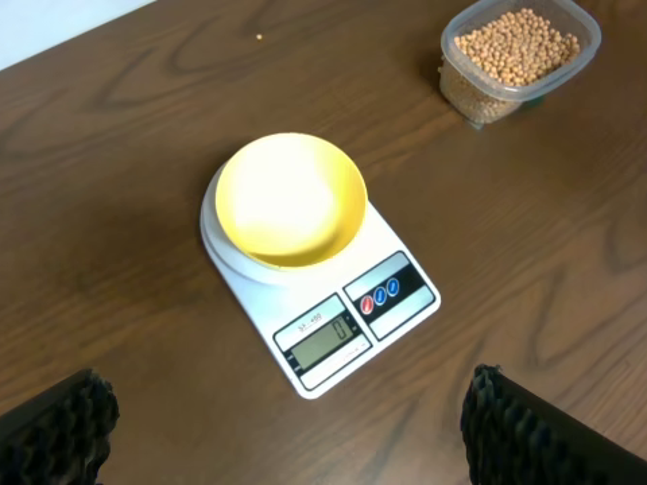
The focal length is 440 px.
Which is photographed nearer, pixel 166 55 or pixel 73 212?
pixel 73 212

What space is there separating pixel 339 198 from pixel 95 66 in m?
0.329

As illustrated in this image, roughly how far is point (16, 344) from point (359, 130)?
387 mm

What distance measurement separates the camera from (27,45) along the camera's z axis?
1.512ft

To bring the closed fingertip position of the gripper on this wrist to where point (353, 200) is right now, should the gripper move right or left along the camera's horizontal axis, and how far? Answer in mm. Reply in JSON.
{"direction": "right", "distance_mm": 32}

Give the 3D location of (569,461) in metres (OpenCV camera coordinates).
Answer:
(0.037, 0.033, 0.069)

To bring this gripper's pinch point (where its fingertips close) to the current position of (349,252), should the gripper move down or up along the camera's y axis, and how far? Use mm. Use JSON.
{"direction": "up", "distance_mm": 25}

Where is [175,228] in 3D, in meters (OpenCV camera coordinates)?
(-0.142, -0.014, 0.412)

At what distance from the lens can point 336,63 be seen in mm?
513

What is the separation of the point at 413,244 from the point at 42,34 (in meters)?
0.463

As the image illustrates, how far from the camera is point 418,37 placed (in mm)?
544

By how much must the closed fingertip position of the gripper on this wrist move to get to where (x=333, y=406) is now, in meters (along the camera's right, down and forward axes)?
(0.016, 0.103, 0.271)

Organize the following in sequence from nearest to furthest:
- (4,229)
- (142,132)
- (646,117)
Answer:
(4,229)
(142,132)
(646,117)

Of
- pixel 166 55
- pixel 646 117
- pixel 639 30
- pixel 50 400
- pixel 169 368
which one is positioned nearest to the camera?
pixel 50 400

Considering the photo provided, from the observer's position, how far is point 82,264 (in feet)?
1.270

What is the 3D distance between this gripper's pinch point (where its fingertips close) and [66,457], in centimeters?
4.5

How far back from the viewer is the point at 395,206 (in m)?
0.446

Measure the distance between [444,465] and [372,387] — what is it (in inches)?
3.21

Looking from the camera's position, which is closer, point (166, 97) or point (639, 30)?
point (166, 97)

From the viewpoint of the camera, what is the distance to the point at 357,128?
479 mm

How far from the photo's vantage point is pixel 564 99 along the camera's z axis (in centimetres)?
52.7

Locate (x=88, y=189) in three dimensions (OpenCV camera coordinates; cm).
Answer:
(-23.3, -5.3, 41.7)

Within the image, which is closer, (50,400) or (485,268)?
(50,400)

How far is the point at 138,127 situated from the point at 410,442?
1.318ft

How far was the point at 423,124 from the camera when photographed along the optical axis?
491 millimetres

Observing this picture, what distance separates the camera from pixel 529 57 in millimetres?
479

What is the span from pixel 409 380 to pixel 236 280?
0.172 meters
